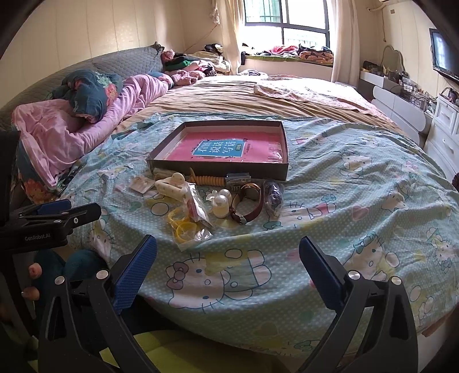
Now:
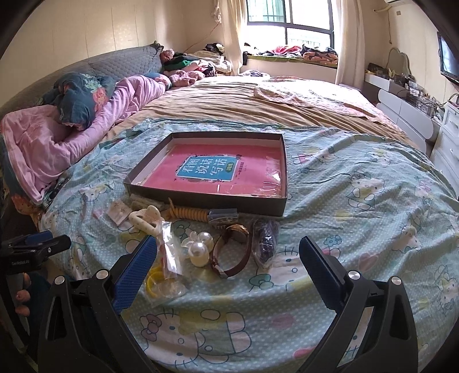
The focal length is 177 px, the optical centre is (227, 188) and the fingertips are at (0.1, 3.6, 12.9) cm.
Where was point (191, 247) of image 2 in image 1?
[214, 199]
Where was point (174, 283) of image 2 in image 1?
[201, 229]
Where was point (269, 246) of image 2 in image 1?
[278, 195]
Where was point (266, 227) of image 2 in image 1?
[273, 184]
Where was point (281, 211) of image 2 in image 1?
[284, 176]
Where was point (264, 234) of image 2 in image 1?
[273, 188]
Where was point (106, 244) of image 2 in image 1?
[131, 210]
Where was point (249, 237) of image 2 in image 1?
[260, 192]
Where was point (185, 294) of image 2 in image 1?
[210, 239]
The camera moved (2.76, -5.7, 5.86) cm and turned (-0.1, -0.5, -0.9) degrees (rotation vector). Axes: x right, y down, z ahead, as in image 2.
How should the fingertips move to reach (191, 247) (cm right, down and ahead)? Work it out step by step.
Same point in image 1: (214, 199)
Lens distortion: too large to triangulate
Estimated depth ≈ 20.6 cm
Right of the camera ≈ -4.5 cm
Down from the camera ≈ 7.2 cm
Offset = (right, down, depth) − fingertips = (-4.5, 7.2, 20.6) − (0.1, 3.6, 12.9) = (-4.6, 3.6, 7.7) cm
Between the fingers? no
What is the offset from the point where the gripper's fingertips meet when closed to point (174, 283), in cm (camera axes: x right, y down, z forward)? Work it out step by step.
Same point in image 1: (201, 229)
Lens distortion: too large to triangulate
Estimated depth ≈ 18.4 cm
Right of the camera ≈ -6.4 cm
Down from the camera ≈ 11.4 cm
Offset = (right, down, depth) − fingertips = (-6.4, 11.4, 18.4) − (0.1, 3.6, 12.9) = (-6.5, 7.8, 5.5) cm
Between the fingers? no
